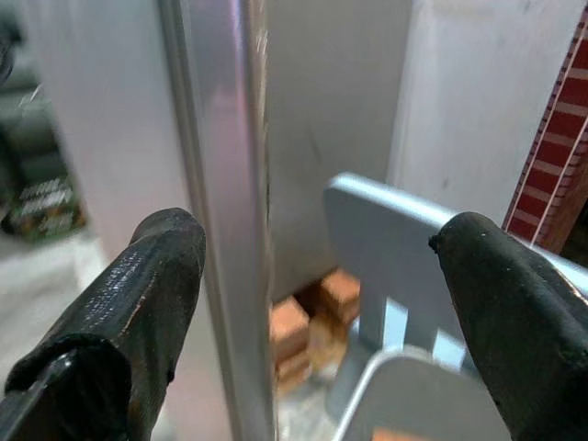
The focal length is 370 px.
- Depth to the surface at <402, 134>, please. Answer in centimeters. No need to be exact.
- 81 cm.
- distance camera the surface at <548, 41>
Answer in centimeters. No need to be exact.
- 55 cm.
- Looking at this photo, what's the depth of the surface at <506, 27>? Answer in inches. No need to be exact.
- 23 in.
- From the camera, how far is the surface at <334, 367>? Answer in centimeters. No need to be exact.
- 92 cm.
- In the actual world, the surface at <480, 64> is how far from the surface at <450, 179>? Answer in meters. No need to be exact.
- 0.23 m.
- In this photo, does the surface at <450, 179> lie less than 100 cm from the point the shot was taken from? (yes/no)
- Yes.
